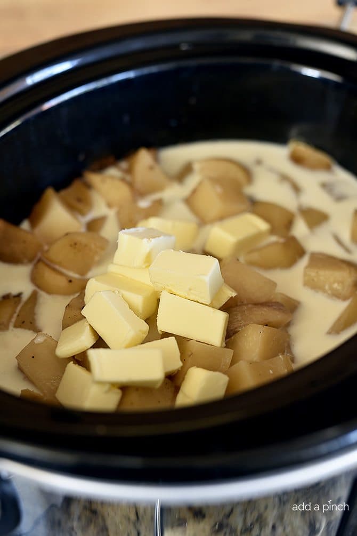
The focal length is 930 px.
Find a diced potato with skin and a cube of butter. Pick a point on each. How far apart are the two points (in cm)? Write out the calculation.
Diced potato with skin: pixel (42, 364), depth ≈ 41.0 cm
Cube of butter: pixel (128, 366), depth ≈ 37.1 cm
Gap across the image ≈ 4.0 cm
Depth gap = 41.0 - 37.1 = 3.9 cm
Total distance = sqrt(gap across the image^2 + depth gap^2) = sqrt(4.0^2 + 3.9^2) = 5.6 cm
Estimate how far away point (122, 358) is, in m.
0.372
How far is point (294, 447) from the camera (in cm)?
31.8
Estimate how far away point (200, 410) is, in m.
0.328
